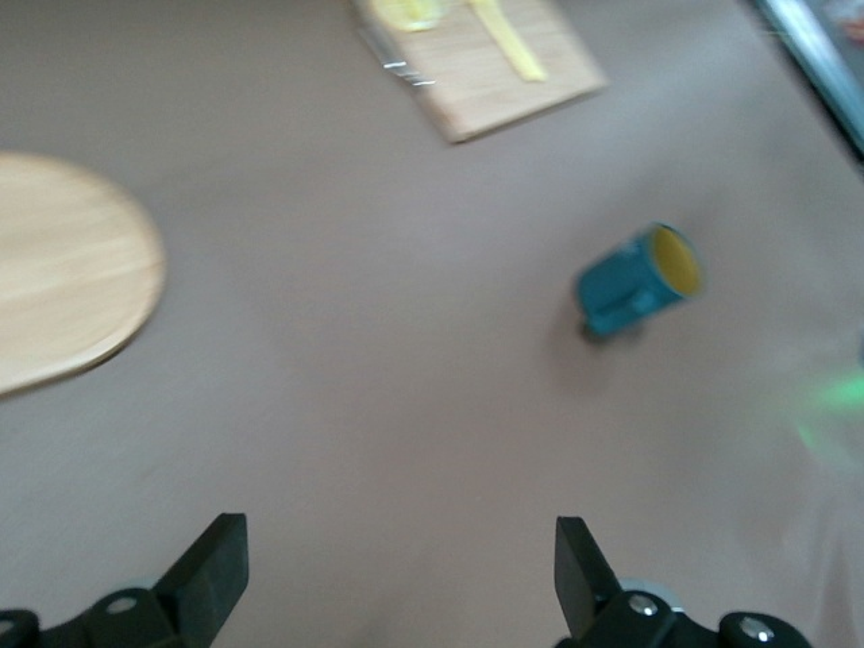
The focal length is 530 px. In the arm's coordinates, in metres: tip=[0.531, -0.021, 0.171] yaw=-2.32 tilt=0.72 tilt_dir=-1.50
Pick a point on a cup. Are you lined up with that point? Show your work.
Cup: at (652, 273)
Spot straight below the gripper: (265, 544)
Gap right in the picture ≈ 0.298 m
Gap up in the picture ≈ 0.221 m
Picture right, in the arm's axes = (cos(yaw), sin(yaw)) = (cos(-2.32), sin(-2.32)) = (-0.681, -0.732)
Picture up, in the arm's axes = (-sin(yaw), cos(yaw)) = (0.732, -0.681)
Move = gap right × picture right + gap up × picture up = 0.298 × (-0.681, -0.732) + 0.221 × (0.732, -0.681) = (-0.041, -0.369) m
New position = tip + move = (0.531, -0.021) + (-0.041, -0.369) = (0.490, -0.390) m
Distance to move = √((-0.041)² + (-0.369)²) = 0.371 m
Lined up (within 0.02 m)? 0.371 ≥ 0.02, so no
